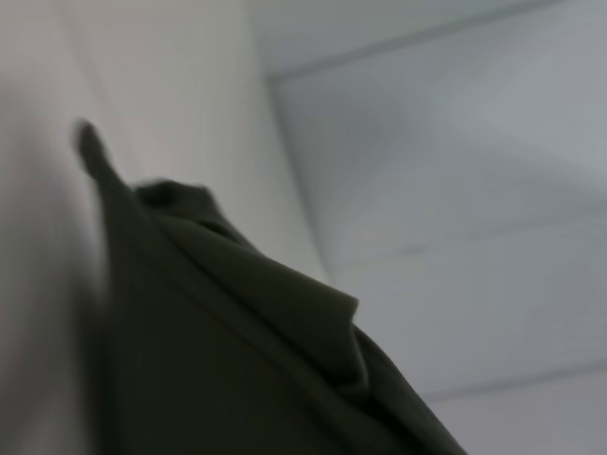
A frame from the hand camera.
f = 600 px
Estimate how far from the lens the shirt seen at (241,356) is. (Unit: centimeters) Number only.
23.8
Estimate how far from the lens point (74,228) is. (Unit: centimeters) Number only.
29.5
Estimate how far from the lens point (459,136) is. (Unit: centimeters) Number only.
97.7
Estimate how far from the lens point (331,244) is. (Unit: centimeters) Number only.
108.7
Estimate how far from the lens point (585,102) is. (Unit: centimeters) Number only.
94.9
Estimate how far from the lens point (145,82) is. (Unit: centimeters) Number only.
45.0
